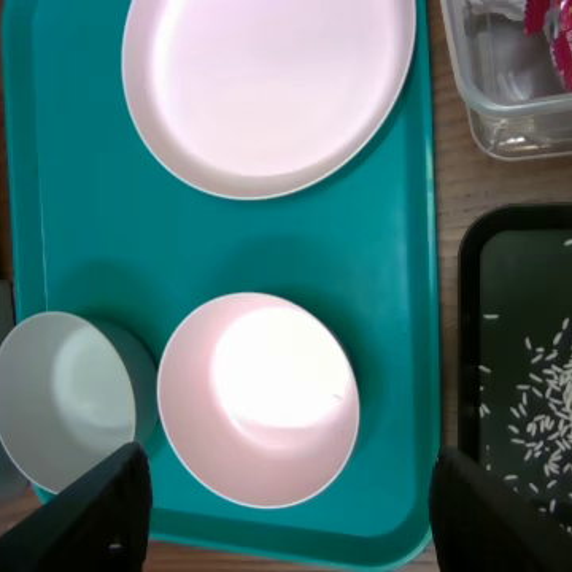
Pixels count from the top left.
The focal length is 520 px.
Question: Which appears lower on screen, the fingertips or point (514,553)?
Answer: point (514,553)

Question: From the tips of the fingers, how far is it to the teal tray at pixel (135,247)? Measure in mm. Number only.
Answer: 293

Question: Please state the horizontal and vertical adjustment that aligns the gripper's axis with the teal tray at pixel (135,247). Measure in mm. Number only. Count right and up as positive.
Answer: [-108, -56]

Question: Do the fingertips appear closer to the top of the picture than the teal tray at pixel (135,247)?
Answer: no

